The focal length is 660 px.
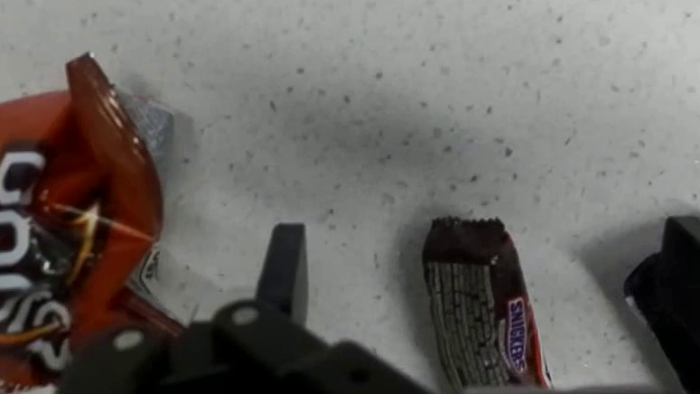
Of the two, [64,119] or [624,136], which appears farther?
[624,136]

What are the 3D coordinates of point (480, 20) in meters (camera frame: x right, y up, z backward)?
(0.042, 0.057, -0.209)

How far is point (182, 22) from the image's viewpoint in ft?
0.727

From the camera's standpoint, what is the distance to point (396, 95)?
22.0 cm

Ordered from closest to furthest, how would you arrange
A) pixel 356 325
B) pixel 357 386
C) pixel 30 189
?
pixel 357 386
pixel 30 189
pixel 356 325

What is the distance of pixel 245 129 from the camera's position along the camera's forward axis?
0.757ft

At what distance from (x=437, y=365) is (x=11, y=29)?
0.641 feet

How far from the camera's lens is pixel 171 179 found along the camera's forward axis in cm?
24.1

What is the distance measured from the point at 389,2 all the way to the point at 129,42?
0.091 m

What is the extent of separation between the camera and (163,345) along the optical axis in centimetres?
10.8

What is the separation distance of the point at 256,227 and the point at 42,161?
0.269ft

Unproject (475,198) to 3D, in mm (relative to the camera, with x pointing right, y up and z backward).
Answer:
(43, 0, -228)

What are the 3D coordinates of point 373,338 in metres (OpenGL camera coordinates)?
(0.009, -0.053, -0.250)

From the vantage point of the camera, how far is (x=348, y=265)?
0.795 feet

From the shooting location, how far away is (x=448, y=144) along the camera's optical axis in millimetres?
223

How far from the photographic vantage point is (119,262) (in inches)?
7.21

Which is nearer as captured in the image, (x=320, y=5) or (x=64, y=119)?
(x=64, y=119)

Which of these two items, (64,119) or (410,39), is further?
(410,39)

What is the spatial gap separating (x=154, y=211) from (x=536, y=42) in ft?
0.423

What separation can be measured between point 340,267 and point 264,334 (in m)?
0.136

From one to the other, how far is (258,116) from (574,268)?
0.403 feet

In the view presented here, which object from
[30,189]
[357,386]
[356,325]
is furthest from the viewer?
[356,325]

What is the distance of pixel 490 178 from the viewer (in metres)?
0.225
